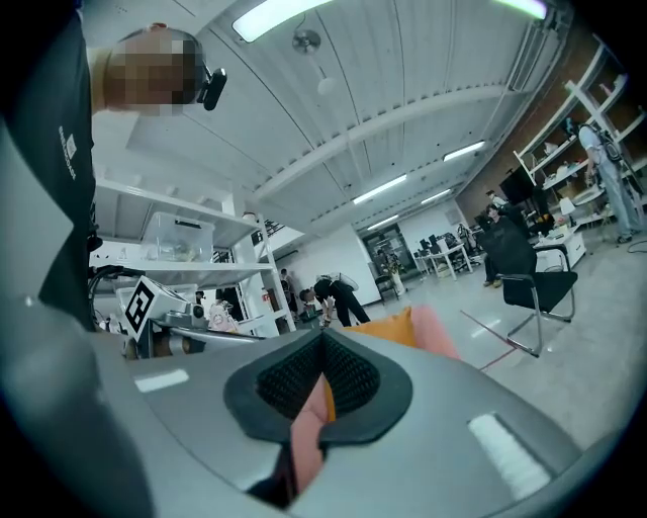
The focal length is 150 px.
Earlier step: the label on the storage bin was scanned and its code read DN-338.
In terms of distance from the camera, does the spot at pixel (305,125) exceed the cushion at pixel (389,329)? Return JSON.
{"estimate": true}

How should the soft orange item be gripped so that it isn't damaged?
Gently, without pulling hard

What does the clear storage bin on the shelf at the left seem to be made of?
Transparent plastic

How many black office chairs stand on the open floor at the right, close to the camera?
One

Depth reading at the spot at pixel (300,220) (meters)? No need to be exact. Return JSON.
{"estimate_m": 3.8}

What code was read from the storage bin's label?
The storage bin's label read DN-338.

